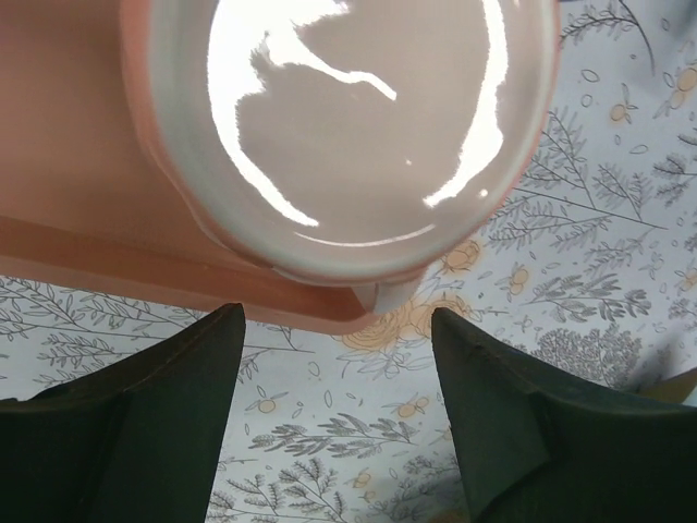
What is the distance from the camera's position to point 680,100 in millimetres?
222

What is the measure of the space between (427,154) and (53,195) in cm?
13.3

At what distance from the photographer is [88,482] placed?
2.44 inches

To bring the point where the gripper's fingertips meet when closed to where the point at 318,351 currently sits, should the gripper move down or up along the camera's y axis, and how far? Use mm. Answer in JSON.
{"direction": "down", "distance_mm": 28}

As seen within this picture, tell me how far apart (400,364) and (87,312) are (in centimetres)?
16.2

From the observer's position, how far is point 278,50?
67mm

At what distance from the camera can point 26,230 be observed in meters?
0.144

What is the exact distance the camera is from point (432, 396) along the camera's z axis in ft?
0.879

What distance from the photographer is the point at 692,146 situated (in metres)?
0.238

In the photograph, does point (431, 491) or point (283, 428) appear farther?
point (431, 491)

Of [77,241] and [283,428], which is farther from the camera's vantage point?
[283,428]

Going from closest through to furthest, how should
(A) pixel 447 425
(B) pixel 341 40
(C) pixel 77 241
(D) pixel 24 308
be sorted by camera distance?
1. (B) pixel 341 40
2. (C) pixel 77 241
3. (D) pixel 24 308
4. (A) pixel 447 425

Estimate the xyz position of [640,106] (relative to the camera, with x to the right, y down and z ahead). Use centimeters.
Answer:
(15.5, -8.2, 21.7)

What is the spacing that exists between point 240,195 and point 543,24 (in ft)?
0.205

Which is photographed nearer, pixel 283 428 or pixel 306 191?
pixel 306 191

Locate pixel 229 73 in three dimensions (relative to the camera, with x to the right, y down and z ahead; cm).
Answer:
(-1.7, -3.0, 6.7)

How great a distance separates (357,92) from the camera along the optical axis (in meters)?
0.073

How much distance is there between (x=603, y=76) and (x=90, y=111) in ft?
0.731

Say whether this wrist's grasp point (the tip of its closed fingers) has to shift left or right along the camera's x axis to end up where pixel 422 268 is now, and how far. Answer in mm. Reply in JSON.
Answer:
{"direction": "right", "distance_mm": 19}

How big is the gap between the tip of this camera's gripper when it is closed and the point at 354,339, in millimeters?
85

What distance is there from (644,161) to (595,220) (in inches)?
1.56

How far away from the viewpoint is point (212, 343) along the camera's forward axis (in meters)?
0.116

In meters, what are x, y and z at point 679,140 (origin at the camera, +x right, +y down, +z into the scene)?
(0.188, -0.069, 0.233)

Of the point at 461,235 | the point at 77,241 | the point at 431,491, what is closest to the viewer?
the point at 461,235

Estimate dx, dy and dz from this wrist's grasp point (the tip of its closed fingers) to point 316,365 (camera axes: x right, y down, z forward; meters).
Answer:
(-0.011, 0.036, 0.082)

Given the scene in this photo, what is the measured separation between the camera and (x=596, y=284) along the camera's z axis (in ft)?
0.871

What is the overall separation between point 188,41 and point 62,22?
0.097 m
